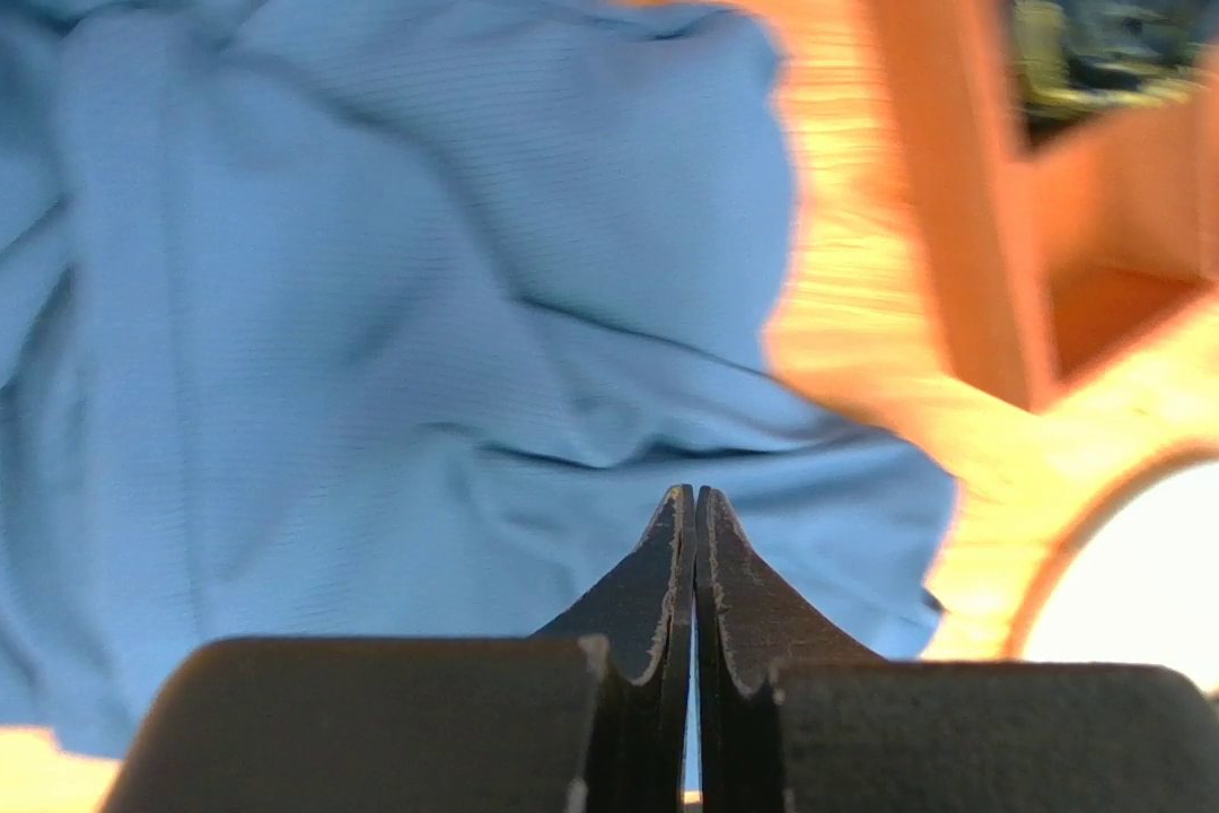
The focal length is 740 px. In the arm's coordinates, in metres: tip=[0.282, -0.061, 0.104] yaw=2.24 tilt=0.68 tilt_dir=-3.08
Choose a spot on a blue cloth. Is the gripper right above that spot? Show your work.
Blue cloth: pixel (307, 339)
Where the gripper would land: (607, 417)
Offset right in the picture: about -0.068 m
Offset up in the picture: about 0.028 m
Picture right, in the arm's axes = (cos(yaw), sin(yaw)) = (cos(2.24), sin(2.24)) = (-0.620, 0.784)
Picture up, in the arm's axes = (-sin(yaw), cos(yaw)) = (-0.784, -0.620)
Move = offset right * picture right + offset up * picture up = -0.068 * (-0.620, 0.784) + 0.028 * (-0.784, -0.620) = (0.020, -0.071) m
Target = tip + move = (0.282, -0.061) + (0.020, -0.071) = (0.302, -0.132) m
Length of the move = sqrt(0.020^2 + (-0.071)^2) = 0.074 m
Lined up (within 0.02 m)? 0.074 >= 0.02, so no
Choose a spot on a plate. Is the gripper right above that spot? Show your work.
Plate: pixel (1155, 577)
Where the gripper would land: (607, 417)
Offset right in the picture: about 0.329 m
Offset up in the picture: about -0.155 m
Picture right, in the arm's axes = (cos(yaw), sin(yaw)) = (cos(2.24), sin(2.24)) = (-0.620, 0.784)
Picture up, in the arm's axes = (-sin(yaw), cos(yaw)) = (-0.784, -0.620)
Move = offset right * picture right + offset up * picture up = 0.329 * (-0.620, 0.784) + (-0.155) * (-0.784, -0.620) = (-0.082, 0.354) m
Target = tip + move = (0.282, -0.061) + (-0.082, 0.354) = (0.200, 0.293) m
Length of the move = sqrt((-0.082)^2 + 0.354^2) = 0.363 m
Lined up (within 0.02 m)? 0.363 >= 0.02, so no
